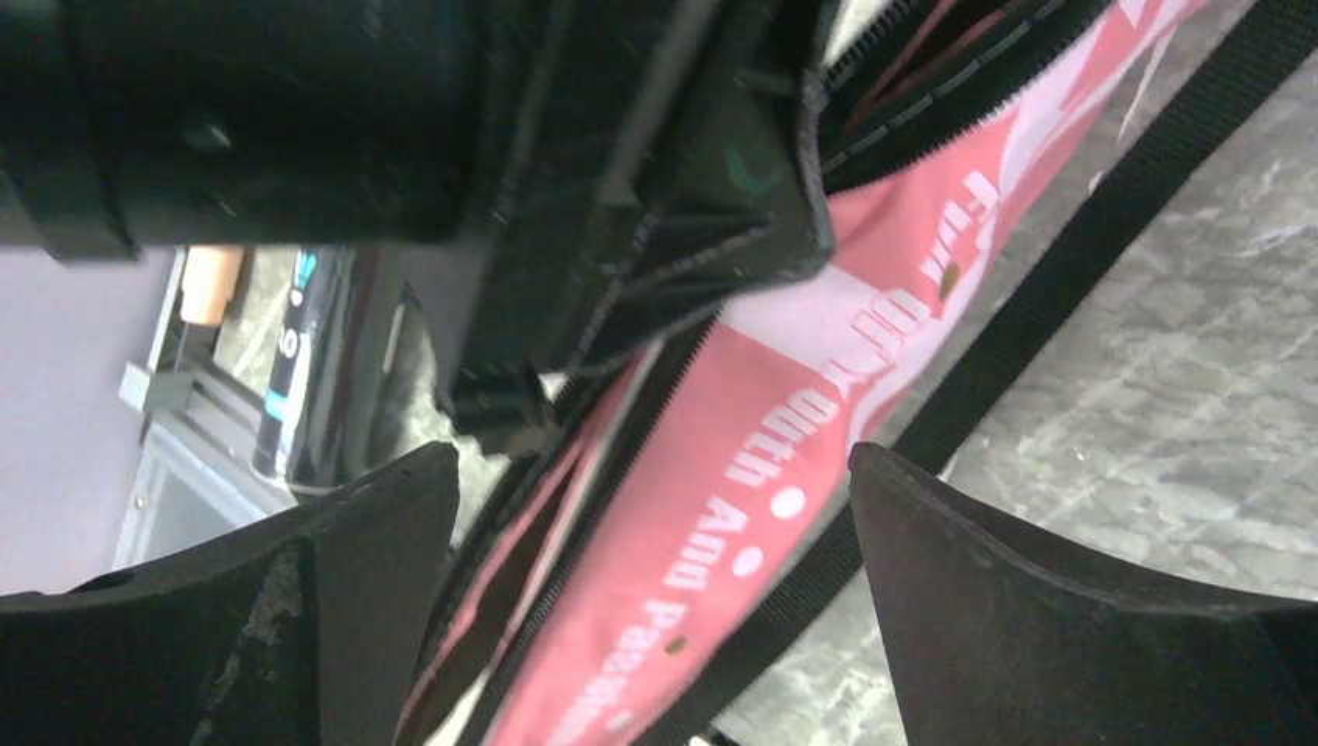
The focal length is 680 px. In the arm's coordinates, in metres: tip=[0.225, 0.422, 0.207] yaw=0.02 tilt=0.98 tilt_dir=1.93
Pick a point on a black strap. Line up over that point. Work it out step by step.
Black strap: at (1265, 47)
Where the gripper would land: (723, 440)
Offset right in the image ≈ 0.162 m
Offset up in the image ≈ 0.143 m
Image right, in the arm's axes = (cos(yaw), sin(yaw)) = (cos(0.02), sin(0.02)) = (1.000, 0.020)
Image up, in the arm's axes = (-sin(yaw), cos(yaw)) = (-0.020, 1.000)
Move = offset right * image right + offset up * image up = 0.162 * (1.000, 0.020) + 0.143 * (-0.020, 1.000) = (0.159, 0.146) m
Target = tip + move = (0.225, 0.422) + (0.159, 0.146) = (0.384, 0.568) m
Length of the move = sqrt(0.159^2 + 0.146^2) = 0.216 m
Lined up before the move (within 0.02 m)? 0.216 >= 0.02, so no
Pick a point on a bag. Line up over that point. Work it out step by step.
Bag: at (665, 519)
Where the gripper would land: (723, 440)
Offset right in the image ≈ -0.018 m
Offset up in the image ≈ -0.024 m
Image right, in the arm's axes = (cos(yaw), sin(yaw)) = (cos(0.02), sin(0.02)) = (1.000, 0.020)
Image up, in the arm's axes = (-sin(yaw), cos(yaw)) = (-0.020, 1.000)
Move = offset right * image right + offset up * image up = -0.018 * (1.000, 0.020) + (-0.024) * (-0.020, 1.000) = (-0.018, -0.024) m
Target = tip + move = (0.225, 0.422) + (-0.018, -0.024) = (0.207, 0.398) m
Length of the move = sqrt((-0.018)^2 + (-0.024)^2) = 0.030 m
Lined up before the move (within 0.02 m)? 0.030 >= 0.02, so no
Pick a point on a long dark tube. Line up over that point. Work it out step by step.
Long dark tube: at (313, 454)
Where the gripper would land: (723, 440)
Offset right in the image ≈ -0.303 m
Offset up in the image ≈ -0.026 m
Image right, in the arm's axes = (cos(yaw), sin(yaw)) = (cos(0.02), sin(0.02)) = (1.000, 0.020)
Image up, in the arm's axes = (-sin(yaw), cos(yaw)) = (-0.020, 1.000)
Move = offset right * image right + offset up * image up = -0.303 * (1.000, 0.020) + (-0.026) * (-0.020, 1.000) = (-0.302, -0.032) m
Target = tip + move = (0.225, 0.422) + (-0.302, -0.032) = (-0.077, 0.390) m
Length of the move = sqrt((-0.302)^2 + (-0.032)^2) = 0.304 m
Lined up before the move (within 0.02 m)? 0.304 >= 0.02, so no
